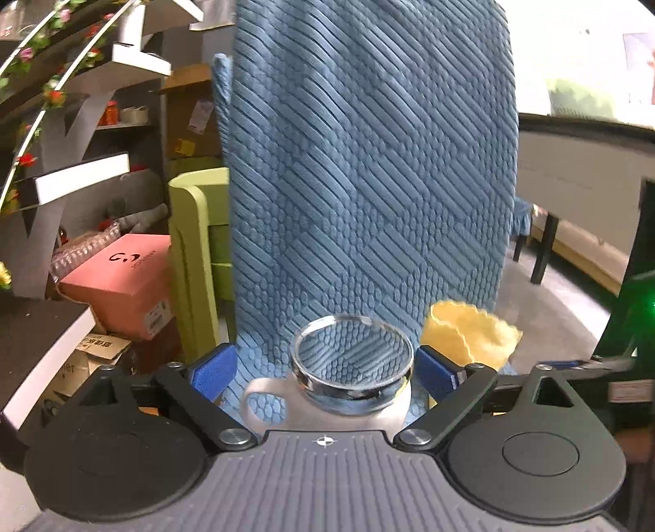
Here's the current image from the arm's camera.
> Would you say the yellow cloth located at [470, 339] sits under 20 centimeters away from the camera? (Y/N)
N.
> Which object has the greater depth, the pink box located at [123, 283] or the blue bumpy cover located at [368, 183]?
pink box
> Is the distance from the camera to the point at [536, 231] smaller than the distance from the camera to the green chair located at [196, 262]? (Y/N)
N.
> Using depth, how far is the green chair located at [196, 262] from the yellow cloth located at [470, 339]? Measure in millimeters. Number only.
392
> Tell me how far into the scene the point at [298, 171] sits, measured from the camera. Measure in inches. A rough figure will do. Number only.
12
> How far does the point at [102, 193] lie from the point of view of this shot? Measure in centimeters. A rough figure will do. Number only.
130
